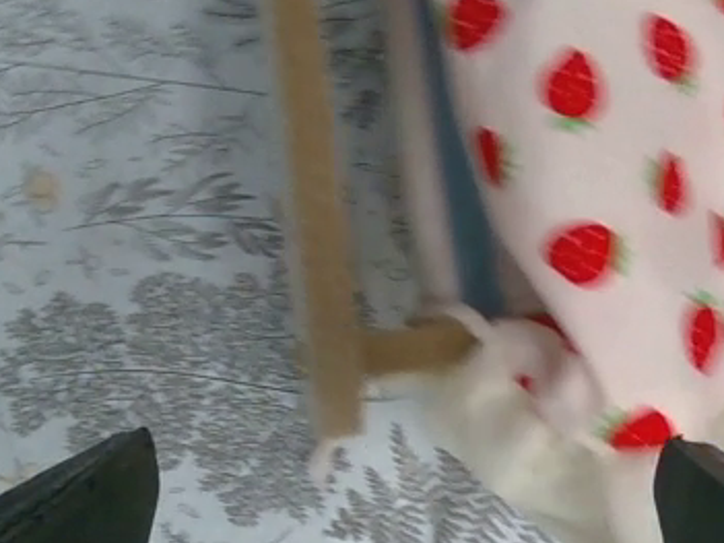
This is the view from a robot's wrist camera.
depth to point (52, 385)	356mm
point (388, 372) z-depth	245mm
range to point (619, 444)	220mm
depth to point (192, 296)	366mm
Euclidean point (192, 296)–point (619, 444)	201mm
